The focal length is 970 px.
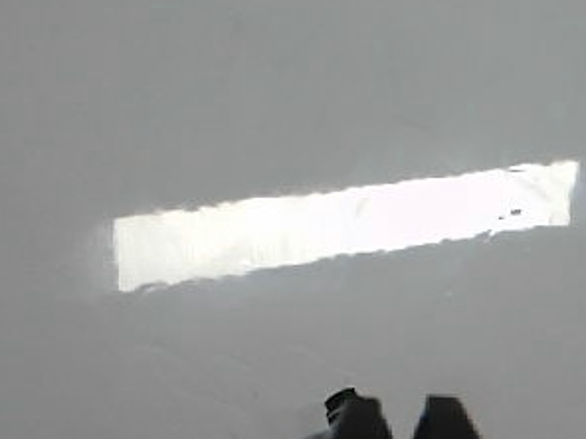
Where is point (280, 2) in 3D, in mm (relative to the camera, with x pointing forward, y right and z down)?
(474, -6, -105)

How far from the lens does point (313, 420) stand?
0.38m

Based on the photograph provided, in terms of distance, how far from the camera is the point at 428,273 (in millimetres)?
421

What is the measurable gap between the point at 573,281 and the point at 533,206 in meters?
0.04

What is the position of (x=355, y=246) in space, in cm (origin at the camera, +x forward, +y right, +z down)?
(42.0, 2.7, 1.2)

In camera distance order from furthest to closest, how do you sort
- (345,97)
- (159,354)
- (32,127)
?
(345,97)
(32,127)
(159,354)

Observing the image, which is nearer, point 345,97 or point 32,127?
point 32,127

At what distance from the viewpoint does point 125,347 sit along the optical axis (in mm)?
383

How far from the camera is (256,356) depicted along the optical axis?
0.39 m

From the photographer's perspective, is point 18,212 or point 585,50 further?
point 585,50

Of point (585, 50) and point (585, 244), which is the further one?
point (585, 50)

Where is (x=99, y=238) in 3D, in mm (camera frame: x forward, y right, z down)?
(401, -76, 7)

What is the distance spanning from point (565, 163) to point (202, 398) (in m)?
0.21

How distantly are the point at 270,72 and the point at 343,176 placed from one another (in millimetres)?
62

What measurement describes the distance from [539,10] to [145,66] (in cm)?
21.0

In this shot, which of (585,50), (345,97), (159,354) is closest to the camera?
(159,354)

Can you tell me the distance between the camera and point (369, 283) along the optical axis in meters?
0.41

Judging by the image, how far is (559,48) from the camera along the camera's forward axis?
49.7cm

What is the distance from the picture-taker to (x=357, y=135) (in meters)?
0.45

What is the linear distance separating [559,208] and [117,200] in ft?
0.66

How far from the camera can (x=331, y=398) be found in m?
0.39

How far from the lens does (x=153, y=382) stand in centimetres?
37.9

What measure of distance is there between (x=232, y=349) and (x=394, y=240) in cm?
8.7
